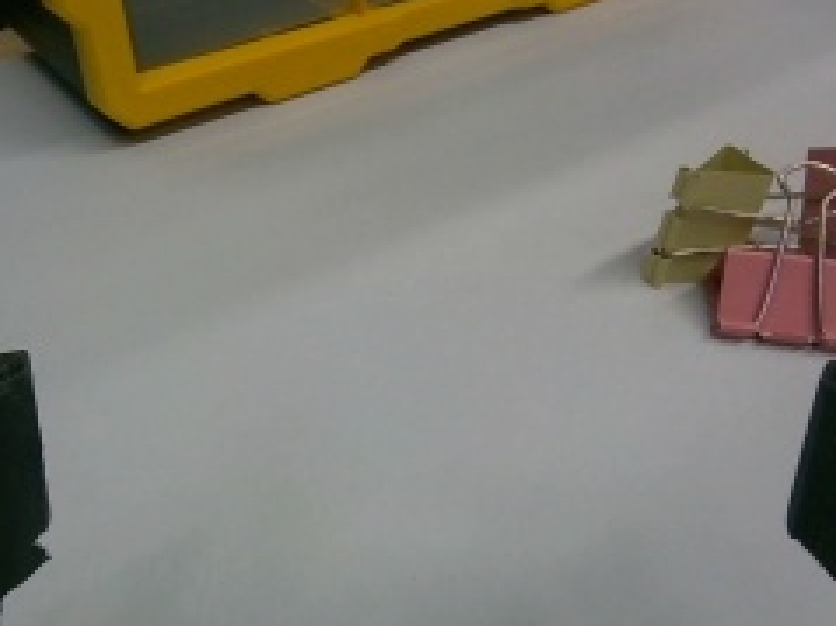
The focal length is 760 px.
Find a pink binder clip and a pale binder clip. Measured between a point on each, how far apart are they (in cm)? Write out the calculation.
Pink binder clip: pixel (792, 288), depth: about 23.1 cm
Pale binder clip: pixel (718, 190), depth: about 23.0 cm
Gap in the image plane: about 3.8 cm
Depth gap = 23.1 - 23.0 = 0.1 cm
Distance = sqrt(gap in the image plane^2 + depth gap^2) = sqrt(3.8^2 + 0.1^2) = 3.8 cm
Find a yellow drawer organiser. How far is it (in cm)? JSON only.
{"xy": [180, 22], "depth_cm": 31.8}
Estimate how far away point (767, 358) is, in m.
0.232
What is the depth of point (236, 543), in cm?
18.7
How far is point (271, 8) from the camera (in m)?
0.339
